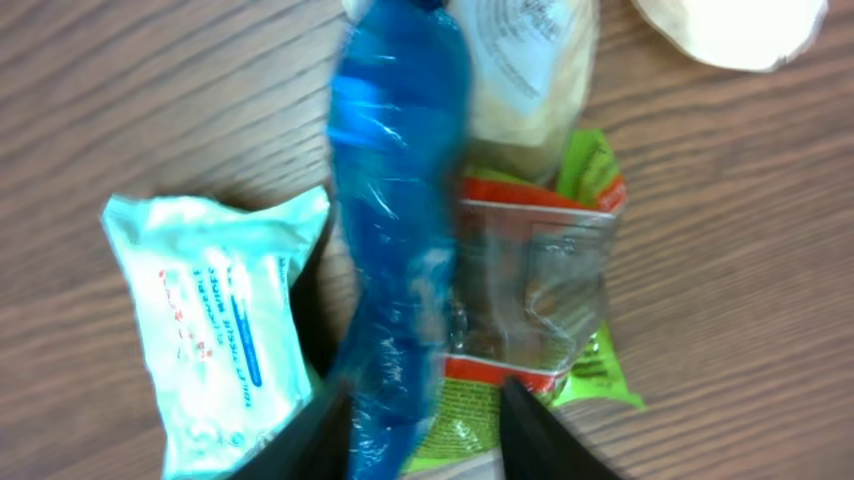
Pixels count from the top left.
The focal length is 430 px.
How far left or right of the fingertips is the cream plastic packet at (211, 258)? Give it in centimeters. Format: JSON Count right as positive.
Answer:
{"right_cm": -8.0}
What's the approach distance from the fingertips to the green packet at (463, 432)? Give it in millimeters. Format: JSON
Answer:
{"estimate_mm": 57}
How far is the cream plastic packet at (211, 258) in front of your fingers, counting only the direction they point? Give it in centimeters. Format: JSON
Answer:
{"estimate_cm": 7.3}
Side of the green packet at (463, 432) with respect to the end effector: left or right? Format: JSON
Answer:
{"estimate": "right"}
